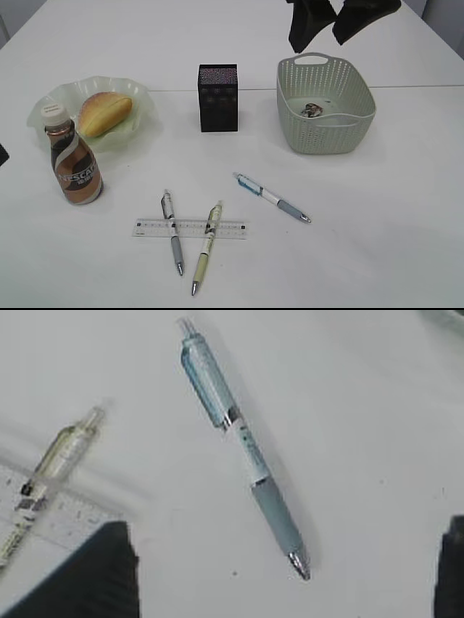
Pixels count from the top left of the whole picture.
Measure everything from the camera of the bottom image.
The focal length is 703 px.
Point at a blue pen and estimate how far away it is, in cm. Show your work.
Pixel: (244, 447)
Endpoints: (178, 322), (307, 580)
Span in pixels = sqrt((307 - 178)^2 + (580 - 322)^2) = 288 px
Physical span: about 15.2 cm
Depth = focal length * physical span / span in pixels = 703 * 15.2 / 288 = 37.1 cm
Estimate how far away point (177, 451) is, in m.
0.372
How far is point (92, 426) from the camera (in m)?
0.373
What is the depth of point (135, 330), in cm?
37.7
